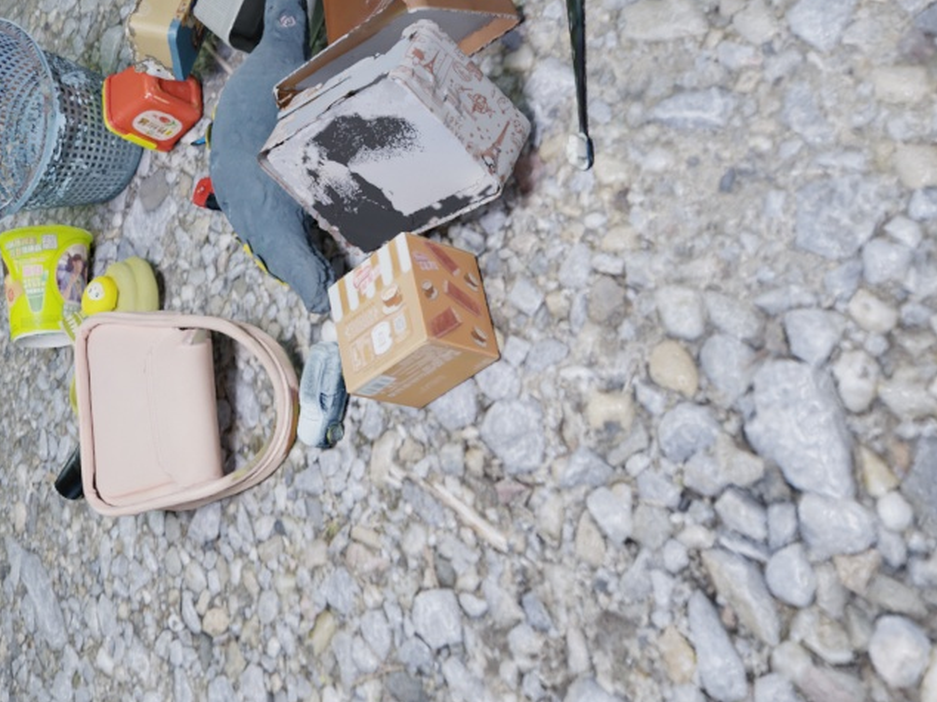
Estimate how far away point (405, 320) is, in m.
0.996
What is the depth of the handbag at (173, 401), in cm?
123.7
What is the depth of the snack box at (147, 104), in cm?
146.1
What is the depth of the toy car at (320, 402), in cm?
113.7
